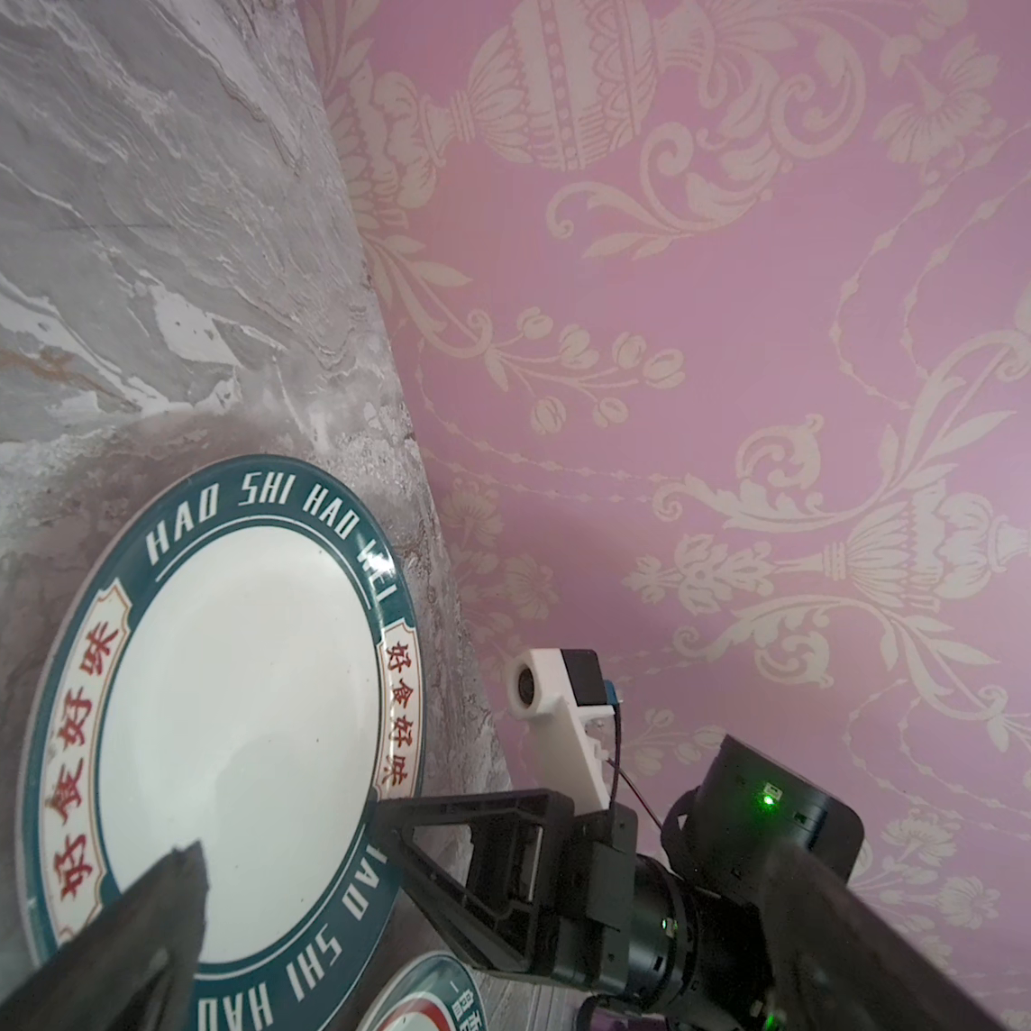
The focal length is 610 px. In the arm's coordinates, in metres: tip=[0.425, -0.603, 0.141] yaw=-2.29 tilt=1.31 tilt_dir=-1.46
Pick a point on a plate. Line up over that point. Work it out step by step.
Plate: at (230, 707)
Spot straight below the gripper: (10, 848)
Gap right in the image: about 0.067 m
Gap up in the image: about 0.031 m
Image right, in the arm's axes = (cos(yaw), sin(yaw)) = (cos(-2.29), sin(-2.29)) = (-0.659, -0.752)
Image up, in the arm's axes = (-sin(yaw), cos(yaw)) = (0.752, -0.659)
Move = gap right * image right + gap up * image up = 0.067 * (-0.659, -0.752) + 0.031 * (0.752, -0.659) = (-0.021, -0.071) m
Goal = tip + move = (0.425, -0.603) + (-0.021, -0.071) = (0.404, -0.674) m
Distance to move = sqrt((-0.021)^2 + (-0.071)^2) = 0.074 m
Lined up before moving (within 0.02 m)? 0.074 >= 0.02, so no
